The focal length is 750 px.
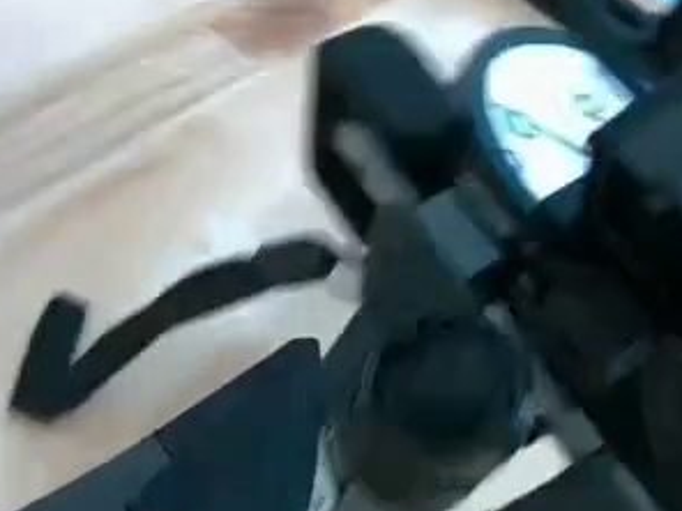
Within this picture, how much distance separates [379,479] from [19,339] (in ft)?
0.424

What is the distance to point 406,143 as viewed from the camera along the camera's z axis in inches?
6.85

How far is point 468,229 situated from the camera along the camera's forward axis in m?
0.165

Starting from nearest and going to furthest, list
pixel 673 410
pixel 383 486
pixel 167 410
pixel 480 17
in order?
pixel 673 410, pixel 383 486, pixel 167 410, pixel 480 17

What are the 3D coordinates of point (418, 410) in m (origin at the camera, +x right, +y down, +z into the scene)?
(0.014, 0.027, 0.129)

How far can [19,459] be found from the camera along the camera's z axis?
0.205 metres

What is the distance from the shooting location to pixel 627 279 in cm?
14.7

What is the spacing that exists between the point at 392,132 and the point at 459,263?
0.037 metres

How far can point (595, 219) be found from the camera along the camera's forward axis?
14.6cm

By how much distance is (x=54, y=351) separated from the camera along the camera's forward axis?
0.709ft

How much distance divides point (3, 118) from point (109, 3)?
82 millimetres

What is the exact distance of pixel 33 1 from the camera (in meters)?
0.301

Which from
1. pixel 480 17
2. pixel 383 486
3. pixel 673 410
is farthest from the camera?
pixel 480 17

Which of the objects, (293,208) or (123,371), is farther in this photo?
(293,208)

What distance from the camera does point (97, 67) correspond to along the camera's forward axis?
29.2cm

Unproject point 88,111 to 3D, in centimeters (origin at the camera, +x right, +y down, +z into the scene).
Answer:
(-8.8, -5.1, 27.7)

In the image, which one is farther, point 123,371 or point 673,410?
point 123,371

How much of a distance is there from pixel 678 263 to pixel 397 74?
84 millimetres

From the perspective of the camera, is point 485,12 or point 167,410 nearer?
point 167,410

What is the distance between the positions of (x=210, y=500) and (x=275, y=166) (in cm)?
23.8

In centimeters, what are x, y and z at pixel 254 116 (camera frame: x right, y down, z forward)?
(-3.4, -5.7, 31.0)

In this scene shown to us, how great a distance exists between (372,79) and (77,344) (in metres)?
0.113

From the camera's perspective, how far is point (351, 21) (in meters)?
0.385
